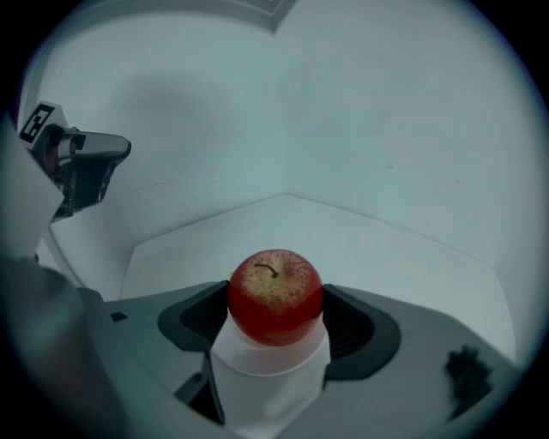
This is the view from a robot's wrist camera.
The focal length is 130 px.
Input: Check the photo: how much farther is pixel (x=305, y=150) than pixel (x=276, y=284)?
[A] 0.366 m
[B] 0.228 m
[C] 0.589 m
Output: A
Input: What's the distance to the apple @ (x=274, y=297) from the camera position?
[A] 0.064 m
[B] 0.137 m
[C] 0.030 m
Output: A
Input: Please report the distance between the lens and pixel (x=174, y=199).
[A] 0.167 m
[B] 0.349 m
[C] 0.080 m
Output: B
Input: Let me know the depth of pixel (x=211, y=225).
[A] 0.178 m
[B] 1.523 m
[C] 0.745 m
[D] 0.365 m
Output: D
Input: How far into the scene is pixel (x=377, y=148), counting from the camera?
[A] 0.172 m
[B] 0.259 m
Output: B
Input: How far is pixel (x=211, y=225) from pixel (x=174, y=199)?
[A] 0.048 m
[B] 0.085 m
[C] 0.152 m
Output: C
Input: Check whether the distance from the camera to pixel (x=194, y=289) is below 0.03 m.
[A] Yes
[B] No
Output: B
